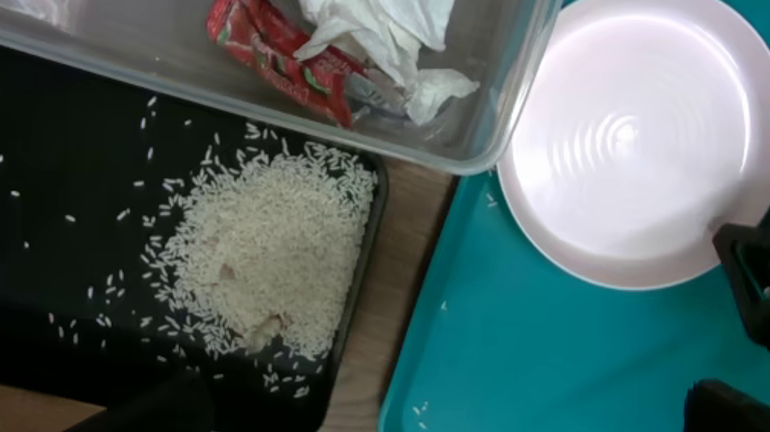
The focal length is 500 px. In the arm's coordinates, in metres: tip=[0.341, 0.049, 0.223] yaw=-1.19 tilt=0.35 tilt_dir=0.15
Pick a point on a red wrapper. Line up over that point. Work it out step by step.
Red wrapper: at (251, 29)
Going straight down, the gripper lands at: (420, 235)
Offset right in the picture ~ -0.088 m
Offset up in the picture ~ 0.113 m
Picture right, in the arm's axes = (cos(yaw), sin(yaw)) = (cos(-1.19), sin(-1.19)) = (0.372, -0.928)
Picture up, in the arm's axes = (-sin(yaw), cos(yaw)) = (0.928, 0.372)
Move = offset right * picture right + offset up * picture up = -0.088 * (0.372, -0.928) + 0.113 * (0.928, 0.372) = (0.072, 0.124) m
Target = tip + move = (0.341, 0.049) + (0.072, 0.124) = (0.413, 0.173) m
Distance to move = sqrt(0.072**2 + 0.124**2) = 0.143 m
Lined up to begin with (within 0.02 m)? 0.143 >= 0.02, so no
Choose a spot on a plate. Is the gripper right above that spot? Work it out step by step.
Plate: at (643, 161)
Going straight down, the gripper lands at: (420, 235)
Offset right in the picture ~ 0.145 m
Offset up in the picture ~ 0.050 m
Picture right, in the arm's axes = (cos(yaw), sin(yaw)) = (cos(-1.19), sin(-1.19)) = (0.372, -0.928)
Picture up, in the arm's axes = (-sin(yaw), cos(yaw)) = (0.928, 0.372)
Move = offset right * picture right + offset up * picture up = 0.145 * (0.372, -0.928) + 0.050 * (0.928, 0.372) = (0.100, -0.116) m
Target = tip + move = (0.341, 0.049) + (0.100, -0.116) = (0.441, -0.067) m
Distance to move = sqrt(0.100**2 + (-0.116)**2) = 0.153 m
Lined up (within 0.02 m)? 0.153 >= 0.02, so no
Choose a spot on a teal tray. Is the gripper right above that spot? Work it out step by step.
Teal tray: at (552, 365)
Going straight down, the gripper lands at: (420, 235)
Offset right in the picture ~ 0.090 m
Offset up in the picture ~ -0.090 m
Picture right, in the arm's axes = (cos(yaw), sin(yaw)) = (cos(-1.19), sin(-1.19)) = (0.372, -0.928)
Picture up, in the arm's axes = (-sin(yaw), cos(yaw)) = (0.928, 0.372)
Move = offset right * picture right + offset up * picture up = 0.090 * (0.372, -0.928) + (-0.090) * (0.928, 0.372) = (-0.050, -0.117) m
Target = tip + move = (0.341, 0.049) + (-0.050, -0.117) = (0.291, -0.068) m
Distance to move = sqrt((-0.050)**2 + (-0.117)**2) = 0.127 m
Lined up (within 0.02 m)? 0.127 >= 0.02, so no
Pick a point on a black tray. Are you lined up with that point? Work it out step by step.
Black tray: at (54, 116)
Going straight down, the gripper lands at: (420, 235)
Offset right in the picture ~ -0.220 m
Offset up in the picture ~ 0.071 m
Picture right, in the arm's axes = (cos(yaw), sin(yaw)) = (cos(-1.19), sin(-1.19)) = (0.372, -0.928)
Picture up, in the arm's axes = (-sin(yaw), cos(yaw)) = (0.928, 0.372)
Move = offset right * picture right + offset up * picture up = -0.220 * (0.372, -0.928) + 0.071 * (0.928, 0.372) = (-0.016, 0.231) m
Target = tip + move = (0.341, 0.049) + (-0.016, 0.231) = (0.325, 0.280) m
Distance to move = sqrt((-0.016)**2 + 0.231**2) = 0.232 m
Lined up (within 0.02 m)? 0.232 >= 0.02, so no
